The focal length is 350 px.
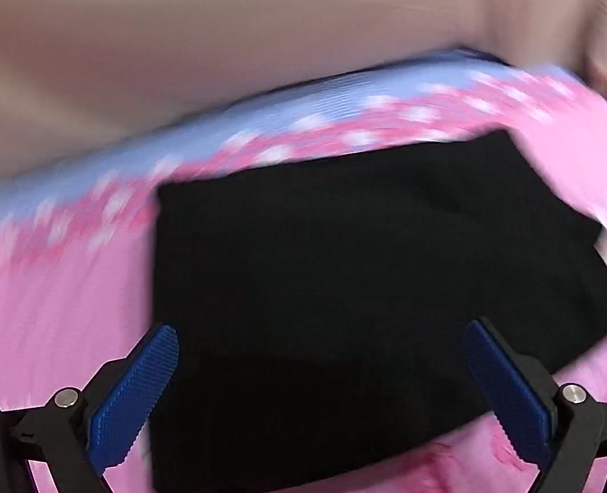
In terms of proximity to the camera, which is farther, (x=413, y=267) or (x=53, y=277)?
(x=53, y=277)

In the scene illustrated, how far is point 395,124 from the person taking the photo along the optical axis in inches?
15.16

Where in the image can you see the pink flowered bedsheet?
[11,340]

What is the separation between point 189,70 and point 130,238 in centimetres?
19.9

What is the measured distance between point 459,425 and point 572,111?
481 millimetres

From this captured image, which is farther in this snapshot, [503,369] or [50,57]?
[50,57]

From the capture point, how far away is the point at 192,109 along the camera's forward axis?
16.62 inches

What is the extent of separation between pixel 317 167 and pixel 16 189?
497 millimetres

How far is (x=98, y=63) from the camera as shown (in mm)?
302

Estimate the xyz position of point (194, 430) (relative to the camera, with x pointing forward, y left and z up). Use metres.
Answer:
(0.175, 0.063, -0.106)

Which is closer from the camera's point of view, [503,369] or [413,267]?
[503,369]

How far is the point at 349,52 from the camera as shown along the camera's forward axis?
0.392 meters

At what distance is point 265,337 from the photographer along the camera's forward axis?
211 mm

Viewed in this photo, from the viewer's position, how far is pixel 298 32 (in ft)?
1.114

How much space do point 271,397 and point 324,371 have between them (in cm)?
3.4

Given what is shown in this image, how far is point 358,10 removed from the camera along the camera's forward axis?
33.1 centimetres

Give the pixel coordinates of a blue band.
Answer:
(320, 99)

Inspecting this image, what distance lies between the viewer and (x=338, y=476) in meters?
0.154

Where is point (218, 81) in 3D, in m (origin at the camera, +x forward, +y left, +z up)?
(0.381, 0.103, 0.196)

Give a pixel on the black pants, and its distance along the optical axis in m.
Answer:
(366, 294), 0.221 m
